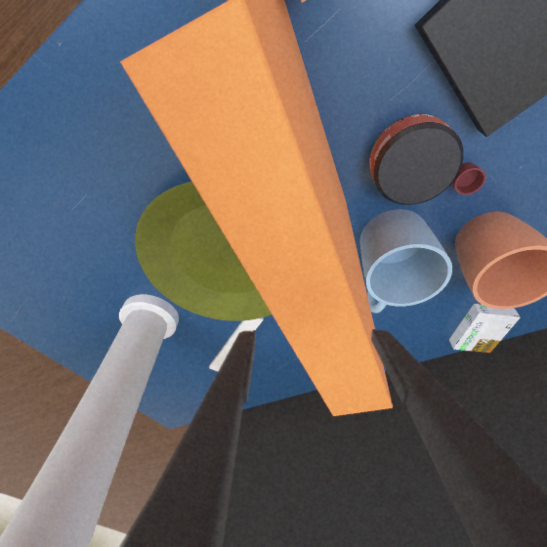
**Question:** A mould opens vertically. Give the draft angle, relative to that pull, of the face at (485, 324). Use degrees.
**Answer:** 90

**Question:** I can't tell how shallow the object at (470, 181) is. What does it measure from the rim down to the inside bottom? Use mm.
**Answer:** 14

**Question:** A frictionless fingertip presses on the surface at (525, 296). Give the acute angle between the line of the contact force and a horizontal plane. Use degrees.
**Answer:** 2

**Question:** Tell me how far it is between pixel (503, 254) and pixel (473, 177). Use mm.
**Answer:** 91

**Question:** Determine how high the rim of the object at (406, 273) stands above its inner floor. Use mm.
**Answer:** 72

